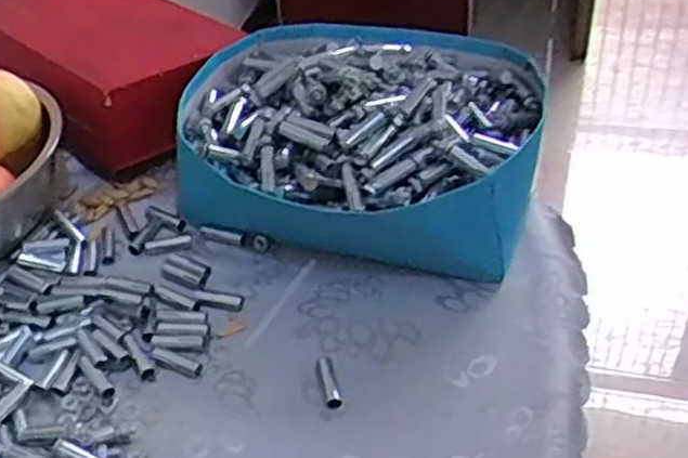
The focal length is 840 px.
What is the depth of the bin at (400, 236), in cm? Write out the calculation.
Edge pixels: (180, 100), (536, 172)
Real size ~ 31.3 cm
Apparent size = sqrt((536 - 180)**2 + (172 - 100)**2) = 363 px
Depth = focal length * real size / apparent size = 840 * 31.3 / 363 = 72.4 cm
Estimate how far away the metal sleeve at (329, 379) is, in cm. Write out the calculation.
Edge pixels: (321, 357), (335, 409)
Real size ~ 3.8 cm
Apparent size = sqrt((335 - 321)**2 + (409 - 357)**2) = 54 px
Depth = focal length * real size / apparent size = 840 * 3.8 / 54 = 59.1 cm
